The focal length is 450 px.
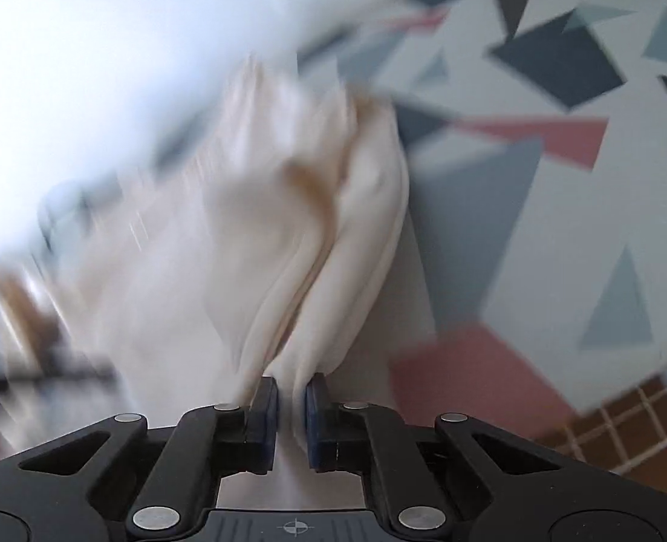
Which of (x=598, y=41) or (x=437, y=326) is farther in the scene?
(x=598, y=41)

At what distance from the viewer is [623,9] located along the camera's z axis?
1.066 feet

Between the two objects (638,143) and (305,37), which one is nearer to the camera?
(638,143)

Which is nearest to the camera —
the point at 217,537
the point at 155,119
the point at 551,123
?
the point at 217,537

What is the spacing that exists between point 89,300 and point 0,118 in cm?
43.9

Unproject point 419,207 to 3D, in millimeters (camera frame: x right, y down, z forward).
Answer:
(62, -45, 316)

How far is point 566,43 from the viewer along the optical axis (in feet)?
1.115

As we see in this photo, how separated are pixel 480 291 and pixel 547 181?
0.091m

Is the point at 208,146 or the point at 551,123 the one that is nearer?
the point at 551,123

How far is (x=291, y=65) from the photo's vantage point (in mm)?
639

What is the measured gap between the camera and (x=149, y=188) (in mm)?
582

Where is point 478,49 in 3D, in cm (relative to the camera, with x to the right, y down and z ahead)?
(15.0, -22.2, 40.3)

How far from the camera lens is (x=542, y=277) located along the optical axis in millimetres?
232

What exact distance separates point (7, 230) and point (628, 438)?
0.991m

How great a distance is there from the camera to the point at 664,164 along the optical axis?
22.4 cm

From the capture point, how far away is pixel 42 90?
1.918ft

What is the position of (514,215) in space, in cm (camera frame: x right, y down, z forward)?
(11.4, -3.5, 26.8)

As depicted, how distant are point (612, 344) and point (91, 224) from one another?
2.470ft

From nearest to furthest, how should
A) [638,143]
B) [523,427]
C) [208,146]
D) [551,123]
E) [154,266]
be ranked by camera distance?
[523,427] → [638,143] → [551,123] → [154,266] → [208,146]

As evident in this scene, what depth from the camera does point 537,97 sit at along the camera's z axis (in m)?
0.319

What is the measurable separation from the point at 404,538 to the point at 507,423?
161mm

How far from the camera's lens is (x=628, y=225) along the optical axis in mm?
219

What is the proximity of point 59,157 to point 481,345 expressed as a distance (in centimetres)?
74.7
